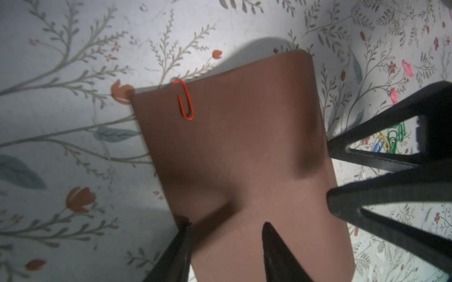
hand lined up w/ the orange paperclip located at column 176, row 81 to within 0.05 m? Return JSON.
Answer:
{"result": false}
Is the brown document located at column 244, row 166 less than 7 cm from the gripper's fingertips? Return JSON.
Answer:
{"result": true}
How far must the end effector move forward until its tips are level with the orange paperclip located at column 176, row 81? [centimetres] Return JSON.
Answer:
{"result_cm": 3.5}
